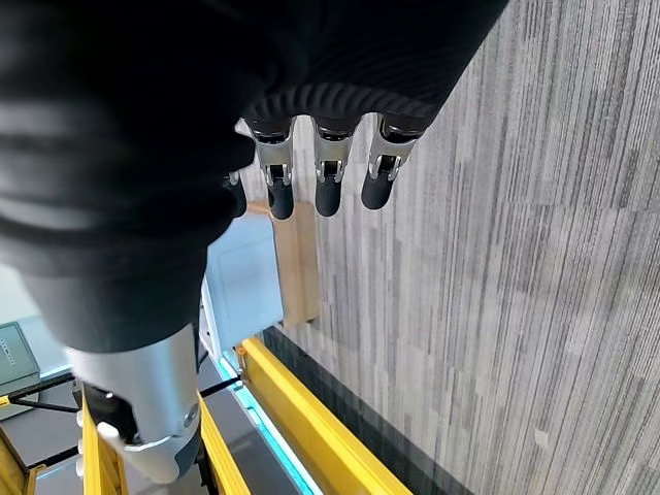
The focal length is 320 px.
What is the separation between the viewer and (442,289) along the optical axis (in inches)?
27.04

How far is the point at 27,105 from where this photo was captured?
0.132 ft

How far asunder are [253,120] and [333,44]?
0.04m

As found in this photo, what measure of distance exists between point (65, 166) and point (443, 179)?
2.070 ft

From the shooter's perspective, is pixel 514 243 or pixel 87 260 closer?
pixel 87 260

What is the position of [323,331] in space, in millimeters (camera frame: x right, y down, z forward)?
(34, 246, 1174)

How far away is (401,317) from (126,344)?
2.634ft

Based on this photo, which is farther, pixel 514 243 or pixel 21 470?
pixel 21 470

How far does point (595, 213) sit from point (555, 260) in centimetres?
8.6

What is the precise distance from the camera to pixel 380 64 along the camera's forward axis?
6.7 centimetres

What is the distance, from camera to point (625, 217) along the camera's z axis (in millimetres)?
406

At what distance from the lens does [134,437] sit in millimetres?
73

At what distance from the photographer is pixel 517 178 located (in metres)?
0.50

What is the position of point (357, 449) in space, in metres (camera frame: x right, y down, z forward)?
(0.124, 0.531, 0.933)

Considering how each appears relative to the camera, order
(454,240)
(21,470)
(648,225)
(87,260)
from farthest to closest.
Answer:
(21,470) > (454,240) > (648,225) > (87,260)

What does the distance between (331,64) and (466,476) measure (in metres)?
0.97

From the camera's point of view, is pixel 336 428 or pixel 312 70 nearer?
pixel 312 70

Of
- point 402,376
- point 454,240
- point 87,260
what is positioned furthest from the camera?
point 402,376

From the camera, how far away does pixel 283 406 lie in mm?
1261

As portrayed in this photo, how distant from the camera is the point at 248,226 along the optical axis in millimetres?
857

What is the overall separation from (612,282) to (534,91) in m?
0.28

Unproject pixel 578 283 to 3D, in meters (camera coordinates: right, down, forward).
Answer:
(0.385, 0.028, 0.474)

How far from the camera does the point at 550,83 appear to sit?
0.42m
